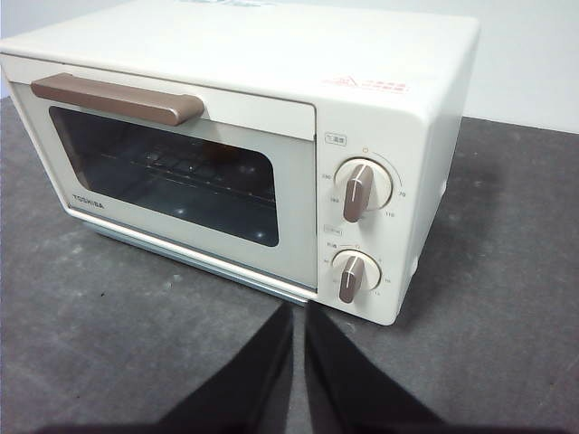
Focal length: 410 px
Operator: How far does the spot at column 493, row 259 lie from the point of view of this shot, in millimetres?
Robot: Roughly 413 mm
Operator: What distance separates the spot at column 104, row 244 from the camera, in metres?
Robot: Roughly 0.447 m
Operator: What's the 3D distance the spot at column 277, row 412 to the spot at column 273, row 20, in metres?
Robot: Roughly 0.345 m
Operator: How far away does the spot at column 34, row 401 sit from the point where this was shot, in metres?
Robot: Roughly 0.306 m
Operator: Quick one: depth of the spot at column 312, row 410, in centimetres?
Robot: Roughly 10.4 cm
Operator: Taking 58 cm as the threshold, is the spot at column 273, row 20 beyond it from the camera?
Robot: No
